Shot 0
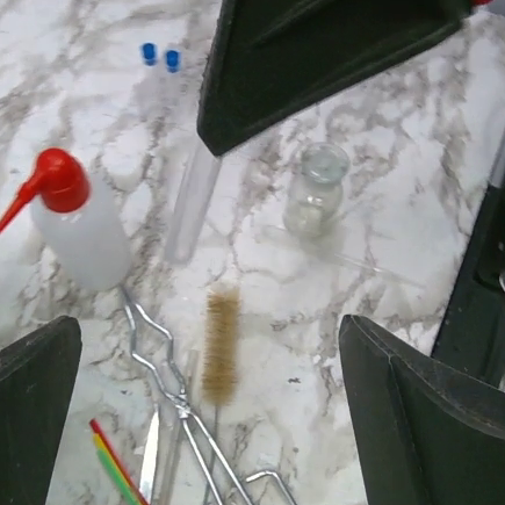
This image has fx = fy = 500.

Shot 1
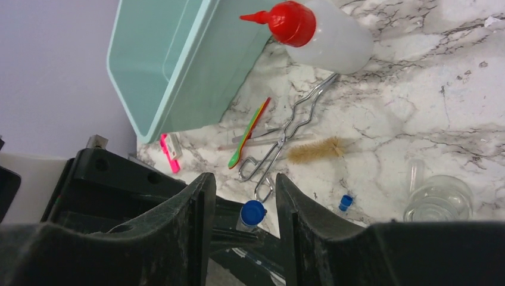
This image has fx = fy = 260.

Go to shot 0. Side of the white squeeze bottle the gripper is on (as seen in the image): right
